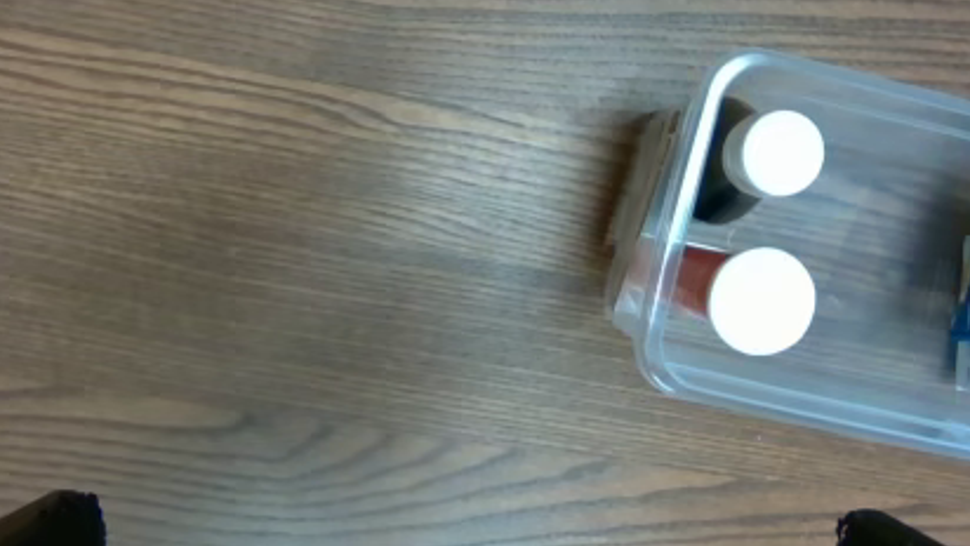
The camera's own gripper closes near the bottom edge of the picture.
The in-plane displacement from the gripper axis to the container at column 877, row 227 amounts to 212 mm right and 82 mm down.
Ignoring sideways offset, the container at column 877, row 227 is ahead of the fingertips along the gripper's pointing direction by 290 mm.
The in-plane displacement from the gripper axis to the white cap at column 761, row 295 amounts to 95 mm right and 43 mm down.
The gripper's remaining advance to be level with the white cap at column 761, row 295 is 143 mm.
